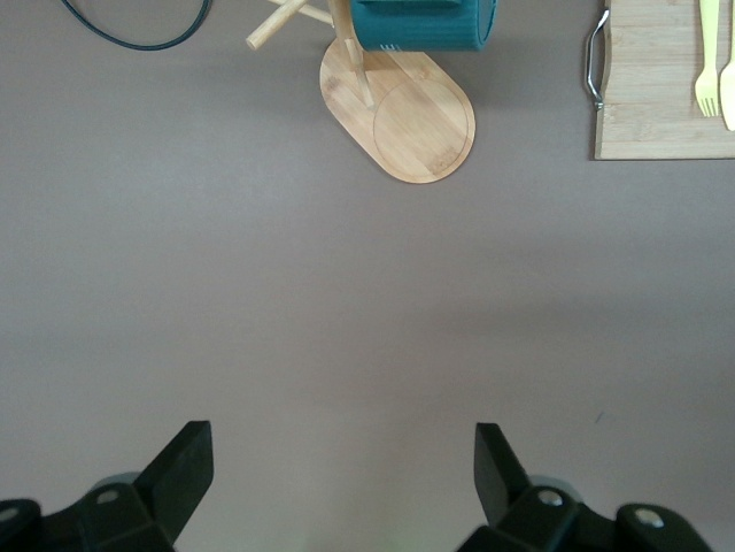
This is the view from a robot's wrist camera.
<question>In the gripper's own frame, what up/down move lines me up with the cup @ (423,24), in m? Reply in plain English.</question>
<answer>For the arm to point straight at the cup @ (423,24), its up/down shift in the end effector's frame is 0.234 meters up.</answer>
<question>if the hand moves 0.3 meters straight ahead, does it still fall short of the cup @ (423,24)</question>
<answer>Nope</answer>
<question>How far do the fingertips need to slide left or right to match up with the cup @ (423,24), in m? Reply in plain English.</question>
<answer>The lateral shift required before the jaws line up with the cup @ (423,24) is 0.048 meters right.</answer>
